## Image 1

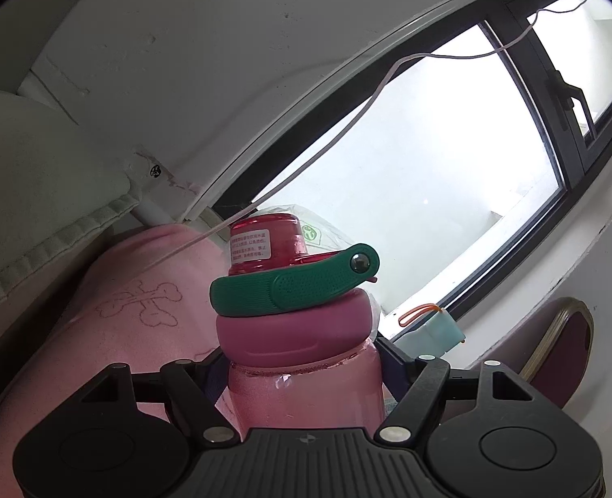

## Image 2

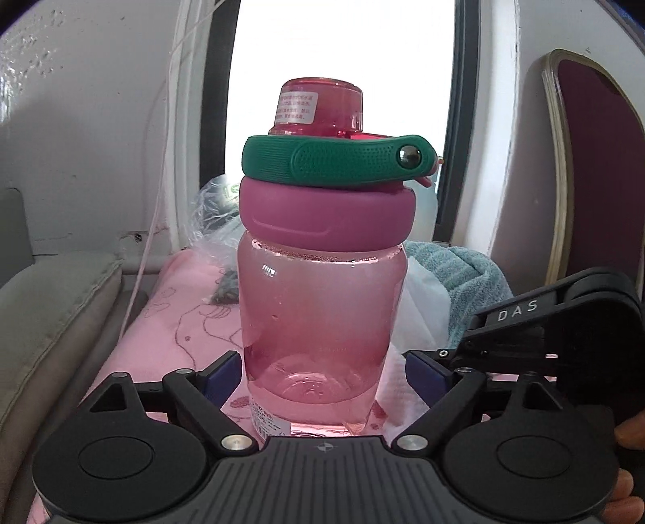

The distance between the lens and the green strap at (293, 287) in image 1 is 4 inches.
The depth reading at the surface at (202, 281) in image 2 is 12 inches.
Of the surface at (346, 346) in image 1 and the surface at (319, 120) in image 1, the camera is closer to the surface at (346, 346) in image 1.
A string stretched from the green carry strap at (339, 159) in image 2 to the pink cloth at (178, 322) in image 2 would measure 9 inches.
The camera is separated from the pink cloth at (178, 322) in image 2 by 9 inches.
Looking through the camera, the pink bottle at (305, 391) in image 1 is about 4 inches away.
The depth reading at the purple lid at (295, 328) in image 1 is 4 inches.
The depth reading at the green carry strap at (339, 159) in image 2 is 3 inches.
